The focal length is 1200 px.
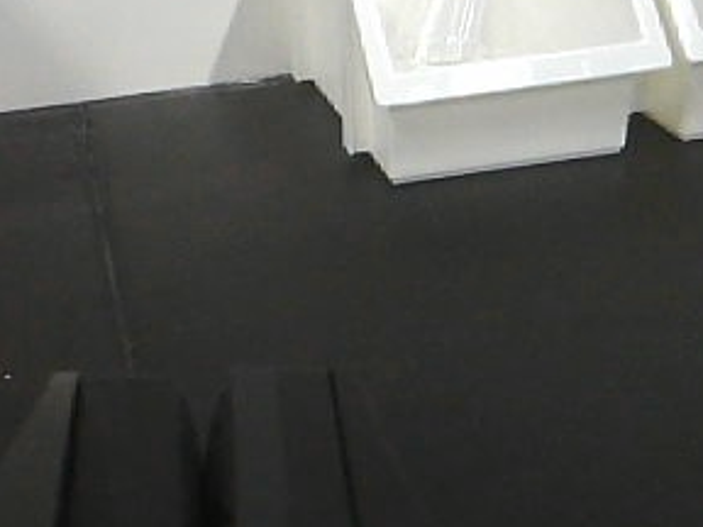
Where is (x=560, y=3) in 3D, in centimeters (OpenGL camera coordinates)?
(12.0, 15.0, -70.5)

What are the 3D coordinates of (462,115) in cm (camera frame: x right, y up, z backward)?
(5.7, 7.7, -63.0)

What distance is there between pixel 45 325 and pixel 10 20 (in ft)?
1.01

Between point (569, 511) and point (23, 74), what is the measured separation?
50.5 cm

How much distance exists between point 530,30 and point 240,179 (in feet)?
0.69

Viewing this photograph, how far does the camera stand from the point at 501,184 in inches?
25.16

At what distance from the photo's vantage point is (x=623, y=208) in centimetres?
61.0

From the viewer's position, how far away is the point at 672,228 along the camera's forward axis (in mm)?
589

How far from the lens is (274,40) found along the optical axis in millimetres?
809

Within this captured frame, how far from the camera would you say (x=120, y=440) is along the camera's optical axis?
102 millimetres

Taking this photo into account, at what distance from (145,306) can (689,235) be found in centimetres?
25.3

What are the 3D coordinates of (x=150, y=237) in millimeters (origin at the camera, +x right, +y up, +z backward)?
(-100, 12, -598)

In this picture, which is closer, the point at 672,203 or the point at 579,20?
the point at 672,203

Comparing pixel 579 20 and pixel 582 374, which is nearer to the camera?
pixel 582 374

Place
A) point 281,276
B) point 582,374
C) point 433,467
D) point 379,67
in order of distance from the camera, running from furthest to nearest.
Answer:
point 379,67 → point 281,276 → point 582,374 → point 433,467

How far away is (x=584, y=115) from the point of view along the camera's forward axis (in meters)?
0.65

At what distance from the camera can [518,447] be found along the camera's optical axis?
44.1 centimetres

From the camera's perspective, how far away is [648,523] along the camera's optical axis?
1.331 feet

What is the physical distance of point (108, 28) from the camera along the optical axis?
2.547ft

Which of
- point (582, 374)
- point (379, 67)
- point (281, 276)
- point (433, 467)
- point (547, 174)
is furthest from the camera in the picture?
point (547, 174)

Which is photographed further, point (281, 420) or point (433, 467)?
point (433, 467)

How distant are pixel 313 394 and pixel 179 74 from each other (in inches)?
28.27

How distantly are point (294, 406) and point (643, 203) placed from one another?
0.53 meters
